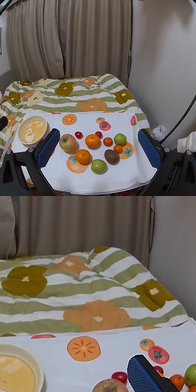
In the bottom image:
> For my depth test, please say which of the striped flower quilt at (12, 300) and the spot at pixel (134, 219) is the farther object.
The spot at pixel (134, 219), it's more distant.
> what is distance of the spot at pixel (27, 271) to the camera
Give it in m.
The spot at pixel (27, 271) sits about 1.081 m away.
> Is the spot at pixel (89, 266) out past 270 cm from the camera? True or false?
false
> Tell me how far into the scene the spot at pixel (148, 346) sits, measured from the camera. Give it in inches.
Roughly 20.3 in.
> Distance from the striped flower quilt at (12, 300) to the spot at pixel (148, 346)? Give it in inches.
It's about 27.4 in.
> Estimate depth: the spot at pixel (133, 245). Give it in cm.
It's about 161.3 cm away.
